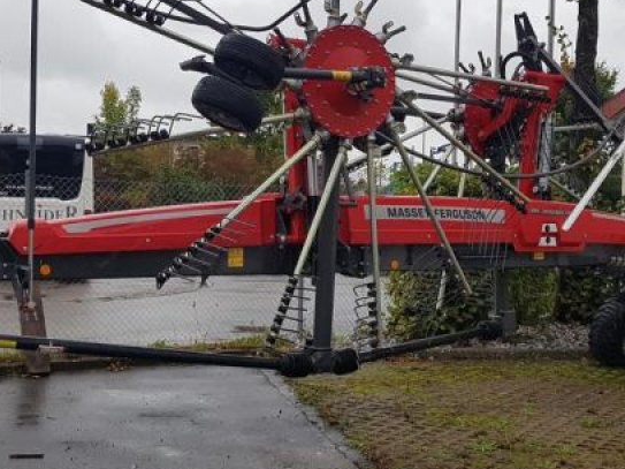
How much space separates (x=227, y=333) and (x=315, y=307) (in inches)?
283

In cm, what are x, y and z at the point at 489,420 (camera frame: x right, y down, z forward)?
(131, 137, 733)

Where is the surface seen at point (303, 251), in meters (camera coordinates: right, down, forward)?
(-0.05, 0.09, 5.23)

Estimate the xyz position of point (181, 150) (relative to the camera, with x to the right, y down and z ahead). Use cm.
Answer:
(-214, -137, 1617)

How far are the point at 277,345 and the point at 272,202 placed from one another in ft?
2.79

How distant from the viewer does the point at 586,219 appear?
7.43 m

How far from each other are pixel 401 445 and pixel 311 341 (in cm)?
152

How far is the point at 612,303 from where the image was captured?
9224 mm

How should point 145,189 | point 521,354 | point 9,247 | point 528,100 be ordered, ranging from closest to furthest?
point 9,247, point 528,100, point 521,354, point 145,189

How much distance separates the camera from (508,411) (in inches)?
301

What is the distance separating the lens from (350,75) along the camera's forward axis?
16.6 feet

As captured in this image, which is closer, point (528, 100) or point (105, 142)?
point (105, 142)

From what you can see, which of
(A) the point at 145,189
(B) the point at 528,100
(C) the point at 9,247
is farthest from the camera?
(A) the point at 145,189

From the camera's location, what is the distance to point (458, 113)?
710cm

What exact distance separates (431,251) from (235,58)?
2.36 meters

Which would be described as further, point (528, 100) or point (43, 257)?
point (528, 100)

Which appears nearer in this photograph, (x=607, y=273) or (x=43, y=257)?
(x=43, y=257)

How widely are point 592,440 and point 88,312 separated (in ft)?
31.0

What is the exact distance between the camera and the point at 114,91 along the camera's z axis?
43566 millimetres

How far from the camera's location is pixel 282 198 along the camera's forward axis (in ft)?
19.1

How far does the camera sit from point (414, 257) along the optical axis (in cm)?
644

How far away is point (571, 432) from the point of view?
23.0 feet

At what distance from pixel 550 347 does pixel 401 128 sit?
18.1ft
